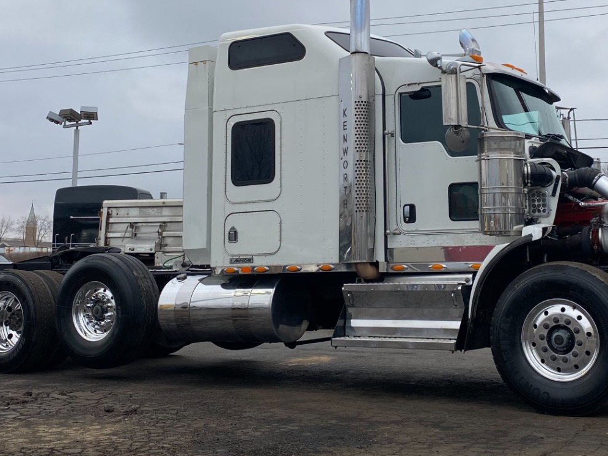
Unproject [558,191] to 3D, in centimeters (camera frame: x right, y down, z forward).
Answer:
(215, -30, 730)

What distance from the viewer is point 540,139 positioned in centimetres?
785

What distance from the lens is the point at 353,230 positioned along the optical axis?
26.5ft

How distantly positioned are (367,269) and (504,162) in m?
1.69

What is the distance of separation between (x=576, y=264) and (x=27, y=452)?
164 inches

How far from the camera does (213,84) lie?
937cm

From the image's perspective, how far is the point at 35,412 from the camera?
7.82m

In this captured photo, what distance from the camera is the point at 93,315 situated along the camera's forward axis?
9.83 meters

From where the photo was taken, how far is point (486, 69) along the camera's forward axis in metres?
7.70

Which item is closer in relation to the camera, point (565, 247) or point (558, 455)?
point (558, 455)

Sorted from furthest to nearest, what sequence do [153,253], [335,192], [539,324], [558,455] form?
1. [153,253]
2. [335,192]
3. [539,324]
4. [558,455]

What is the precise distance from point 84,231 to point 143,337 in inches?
175

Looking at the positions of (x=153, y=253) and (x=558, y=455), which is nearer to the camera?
(x=558, y=455)

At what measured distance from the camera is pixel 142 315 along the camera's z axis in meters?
9.35

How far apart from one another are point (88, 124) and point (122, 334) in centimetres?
2279

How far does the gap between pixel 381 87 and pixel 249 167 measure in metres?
1.62

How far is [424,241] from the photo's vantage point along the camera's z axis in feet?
26.1

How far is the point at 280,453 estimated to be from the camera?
594cm

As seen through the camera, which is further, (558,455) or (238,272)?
(238,272)

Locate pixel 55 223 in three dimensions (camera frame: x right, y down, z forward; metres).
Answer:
(-3.63, -0.10, 13.69)

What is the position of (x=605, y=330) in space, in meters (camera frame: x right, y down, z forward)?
(2.27, 0.78, 6.56)

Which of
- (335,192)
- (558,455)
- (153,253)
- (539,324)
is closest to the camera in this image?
(558,455)

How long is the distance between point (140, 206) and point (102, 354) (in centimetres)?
216
